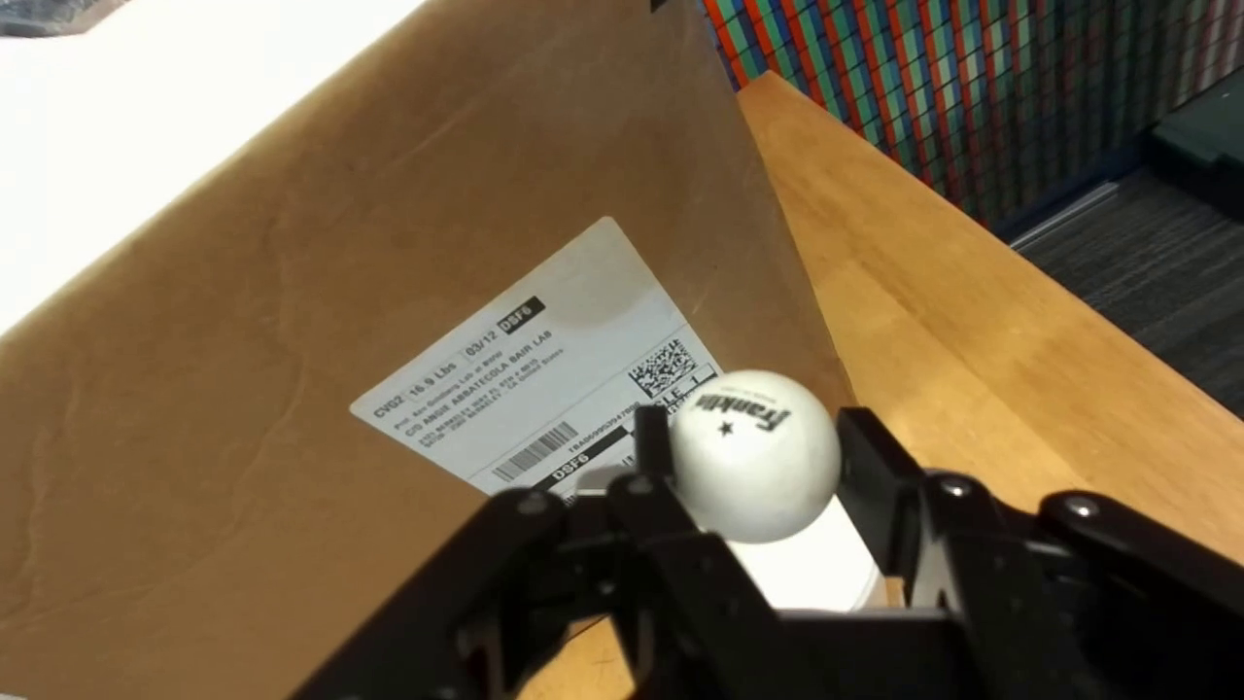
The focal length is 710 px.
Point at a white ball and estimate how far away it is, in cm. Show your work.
Position in the image: (753, 438)
Opposite edges: (746, 371), (767, 542)
Span in the image = √((767 - 746)² + (542 - 371)²) = 172 px
Real span ≈ 3.8 cm
Distance = focal length · real span / span in the image = 710 · 3.8 / 172 = 15.7 cm
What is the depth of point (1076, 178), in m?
1.203
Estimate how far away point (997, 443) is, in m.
0.354
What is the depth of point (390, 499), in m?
0.254
